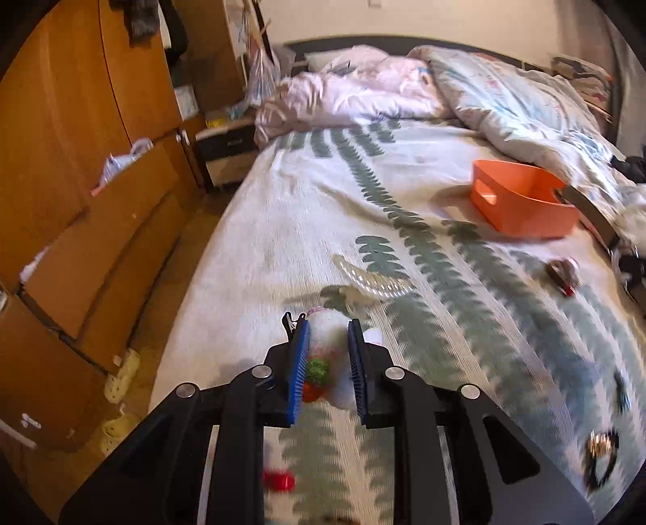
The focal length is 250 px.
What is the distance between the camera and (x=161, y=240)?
2.958 feet

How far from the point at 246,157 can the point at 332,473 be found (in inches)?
58.50

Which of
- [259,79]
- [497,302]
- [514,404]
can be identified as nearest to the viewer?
[514,404]

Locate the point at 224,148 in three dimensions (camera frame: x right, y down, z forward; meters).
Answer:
(-0.588, -0.671, 1.273)

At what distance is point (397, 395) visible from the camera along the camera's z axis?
67 millimetres

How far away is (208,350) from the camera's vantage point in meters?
0.23

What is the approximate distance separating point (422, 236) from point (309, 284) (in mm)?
165

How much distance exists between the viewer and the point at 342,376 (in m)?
0.11

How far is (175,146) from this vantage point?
1126mm

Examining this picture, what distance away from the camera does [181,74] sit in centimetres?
111.0

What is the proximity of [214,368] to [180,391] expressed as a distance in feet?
0.59

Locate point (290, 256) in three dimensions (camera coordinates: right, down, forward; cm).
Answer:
(-4.3, -0.9, 31.4)

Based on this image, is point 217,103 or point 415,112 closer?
point 415,112

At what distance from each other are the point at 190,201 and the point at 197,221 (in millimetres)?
166

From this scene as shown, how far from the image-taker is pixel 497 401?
0.15m

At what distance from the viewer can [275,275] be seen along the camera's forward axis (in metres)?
0.29

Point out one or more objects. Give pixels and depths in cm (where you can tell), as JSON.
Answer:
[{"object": "dark ornament", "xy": [563, 275]}, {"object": "white plush hair clip", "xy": [329, 355], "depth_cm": 11.3}, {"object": "basket", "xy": [521, 212], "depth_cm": 23.8}]

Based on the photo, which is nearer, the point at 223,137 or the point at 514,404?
the point at 514,404
